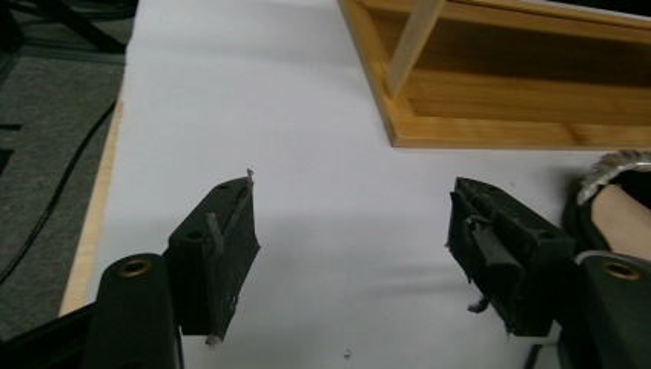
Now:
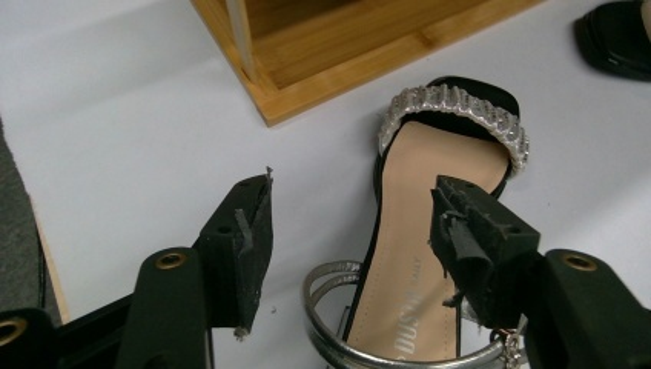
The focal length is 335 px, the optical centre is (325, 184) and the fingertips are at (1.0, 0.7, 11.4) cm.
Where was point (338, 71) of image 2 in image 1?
[481, 125]
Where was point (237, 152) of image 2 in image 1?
[351, 157]
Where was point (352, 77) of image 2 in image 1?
[494, 136]
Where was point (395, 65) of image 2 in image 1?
[539, 143]
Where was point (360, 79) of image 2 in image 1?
[501, 142]
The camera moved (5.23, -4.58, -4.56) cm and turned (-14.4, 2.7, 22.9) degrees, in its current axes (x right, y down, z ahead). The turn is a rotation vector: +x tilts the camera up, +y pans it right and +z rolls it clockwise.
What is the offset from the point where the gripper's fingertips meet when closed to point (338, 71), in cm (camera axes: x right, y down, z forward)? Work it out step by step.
In image 1: (481, 125)
Lens distortion: small
Corrected for the turn = (481, 125) rotated by (14.4, -2.7, -22.9) degrees = (422, -24)
Shift in y = -24 - 71 = -95 px
Pixels from centre = -24 - 184 = -208 px
Depth = (focal length × move down - pixels from centre × move ahead) / shift = (335 × (-4.58) - (-208) × (-4.56)) / (-95) = (-1534.3 - 948.48) / (-95) = -2482.78 / (-95) = 26.1 cm
Right of the camera = (x - centre x) × depth / focal length = (338 - 325) × 26.1 / 335 = 1.0 cm
Down from the camera = (y - centre y) × depth / focal length = (71 - 184) × 26.1 / 335 = -8.8 cm
From the fingertips = (right, down, depth) - fingertips = (1.0, -8.8, 26.1) - (1.0, 0.7, 11.4) = (0.0, -9.5, 14.7) cm
Between the fingers? no
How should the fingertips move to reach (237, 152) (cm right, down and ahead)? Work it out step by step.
In image 1: (351, 157)
Lens distortion: small
Corrected for the turn = (351, 157) rotated by (14.4, -2.7, -22.9) degrees = (306, 66)
Shift in y = 66 - 152 = -86 px
Pixels from centre = 66 - 184 = -118 px
Depth = (focal length × move down - pixels from centre × move ahead) / shift = (335 × (-4.58) - (-118) × (-4.56)) / (-86) = (-1534.3 - 538.08) / (-86) = -2072.38 / (-86) = 24.1 cm
Right of the camera = (x - centre x) × depth / focal length = (237 - 325) × 24.1 / 335 = -6.3 cm
Down from the camera = (y - centre y) × depth / focal length = (152 - 184) × 24.1 / 335 = -2.3 cm
From the fingertips = (right, down, depth) - fingertips = (-6.3, -2.3, 24.1) - (1.0, 0.7, 11.4) = (-7.3, -3.0, 12.7) cm
Between the fingers? no
